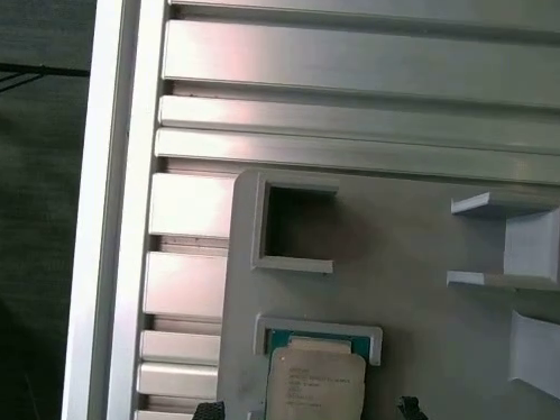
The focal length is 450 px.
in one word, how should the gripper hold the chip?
gently
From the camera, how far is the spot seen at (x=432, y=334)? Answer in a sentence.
The range from the camera to the spot seen at (x=432, y=334) is 8.3 inches.
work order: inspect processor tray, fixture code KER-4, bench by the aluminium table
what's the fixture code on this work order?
the fixture code is KER-4.
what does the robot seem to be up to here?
picking or placing a cpu
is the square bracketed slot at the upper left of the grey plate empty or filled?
it's empty, with nothing sitting in it.
